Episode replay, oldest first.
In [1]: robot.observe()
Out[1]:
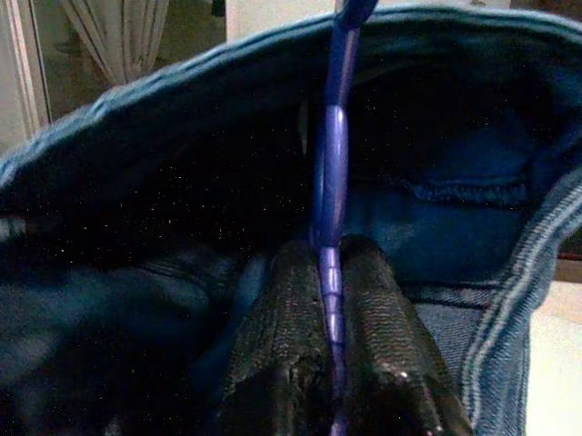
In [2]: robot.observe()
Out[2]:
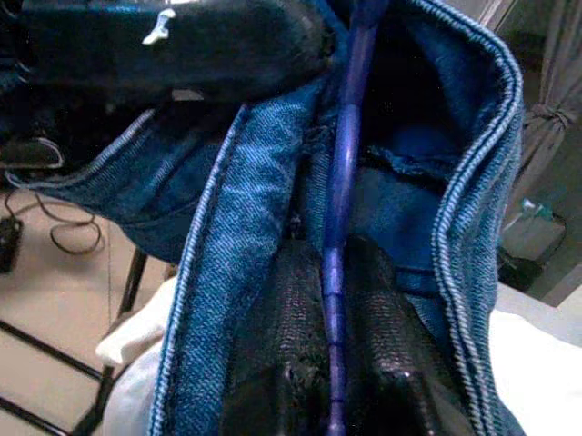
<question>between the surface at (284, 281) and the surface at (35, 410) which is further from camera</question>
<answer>The surface at (35, 410)</answer>
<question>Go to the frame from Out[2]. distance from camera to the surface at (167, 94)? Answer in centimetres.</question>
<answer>9.7cm</answer>
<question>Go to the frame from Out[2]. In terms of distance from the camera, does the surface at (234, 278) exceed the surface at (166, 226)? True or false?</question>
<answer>False</answer>
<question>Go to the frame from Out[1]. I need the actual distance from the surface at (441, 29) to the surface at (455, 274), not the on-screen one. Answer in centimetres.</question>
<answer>7.3cm</answer>
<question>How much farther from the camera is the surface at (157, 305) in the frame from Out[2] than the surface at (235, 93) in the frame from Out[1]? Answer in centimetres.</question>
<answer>23.3cm</answer>
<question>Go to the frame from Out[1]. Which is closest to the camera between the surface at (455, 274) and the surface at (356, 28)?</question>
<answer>The surface at (356, 28)</answer>
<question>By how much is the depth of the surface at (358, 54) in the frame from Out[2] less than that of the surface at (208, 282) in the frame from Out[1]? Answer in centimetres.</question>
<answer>5.8cm</answer>
